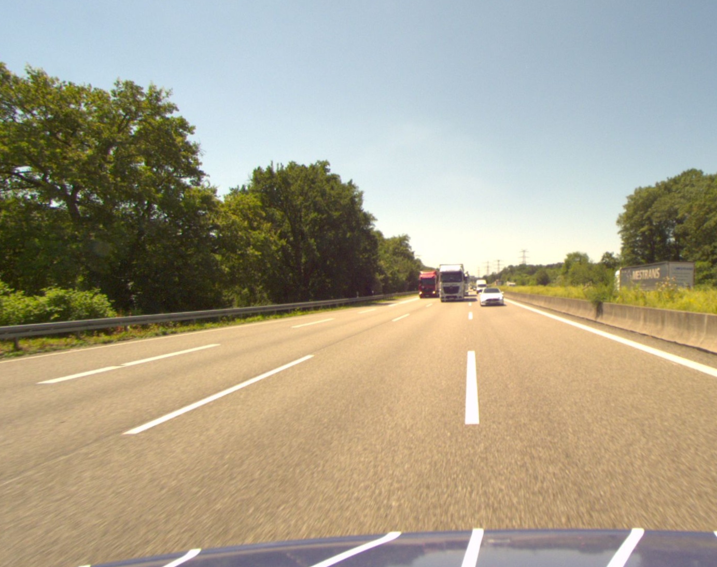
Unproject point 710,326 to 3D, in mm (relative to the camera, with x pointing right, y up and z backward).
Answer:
(7305, -899, -8342)

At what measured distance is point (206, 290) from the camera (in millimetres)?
34071

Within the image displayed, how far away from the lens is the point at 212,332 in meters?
21.9

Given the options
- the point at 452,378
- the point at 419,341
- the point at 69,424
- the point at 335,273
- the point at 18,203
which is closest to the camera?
the point at 69,424

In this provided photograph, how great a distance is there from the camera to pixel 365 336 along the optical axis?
1681 centimetres

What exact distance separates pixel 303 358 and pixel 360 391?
4406 mm

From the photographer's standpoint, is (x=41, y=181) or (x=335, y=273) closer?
(x=41, y=181)

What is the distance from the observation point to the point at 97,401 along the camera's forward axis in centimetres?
871

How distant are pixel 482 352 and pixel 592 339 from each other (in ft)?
12.1

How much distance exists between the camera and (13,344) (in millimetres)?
18013

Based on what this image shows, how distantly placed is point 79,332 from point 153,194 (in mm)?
15056

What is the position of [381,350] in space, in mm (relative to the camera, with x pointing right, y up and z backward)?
(768, -1813, -12982)

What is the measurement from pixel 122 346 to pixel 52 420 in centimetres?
1035

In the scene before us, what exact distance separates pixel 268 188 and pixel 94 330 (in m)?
33.3

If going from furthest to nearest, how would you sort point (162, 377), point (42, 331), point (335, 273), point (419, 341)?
point (335, 273), point (42, 331), point (419, 341), point (162, 377)

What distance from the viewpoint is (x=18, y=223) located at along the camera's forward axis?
27.6 metres

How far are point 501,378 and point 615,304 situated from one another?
1011 centimetres

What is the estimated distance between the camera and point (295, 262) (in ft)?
183

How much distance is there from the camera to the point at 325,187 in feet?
176

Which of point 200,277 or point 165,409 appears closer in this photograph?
point 165,409

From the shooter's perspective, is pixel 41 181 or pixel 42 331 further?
pixel 41 181

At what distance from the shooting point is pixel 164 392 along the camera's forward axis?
913cm

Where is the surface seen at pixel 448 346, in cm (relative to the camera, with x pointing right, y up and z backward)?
(257, -175, -1281)
